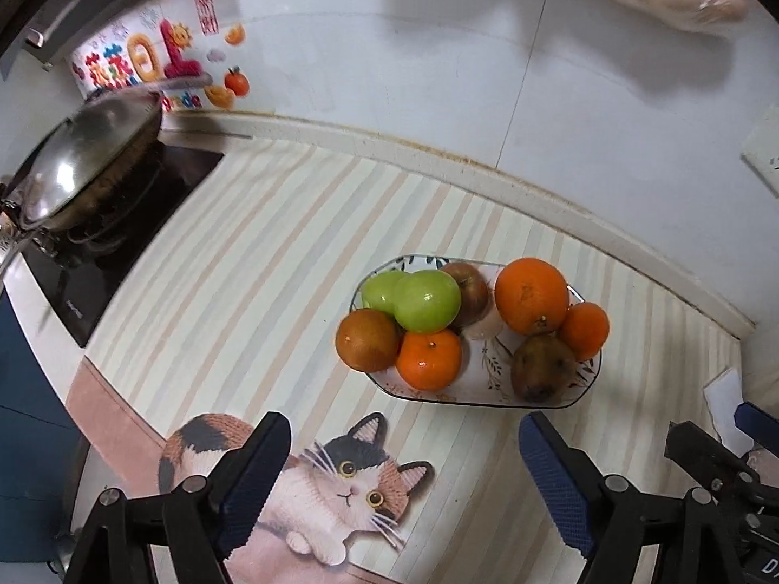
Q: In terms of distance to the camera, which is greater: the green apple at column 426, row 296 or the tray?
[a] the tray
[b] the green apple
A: [a] the tray
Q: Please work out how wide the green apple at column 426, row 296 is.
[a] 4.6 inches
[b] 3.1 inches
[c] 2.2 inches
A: [c] 2.2 inches
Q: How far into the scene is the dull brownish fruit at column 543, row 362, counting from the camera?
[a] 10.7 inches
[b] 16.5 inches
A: [a] 10.7 inches
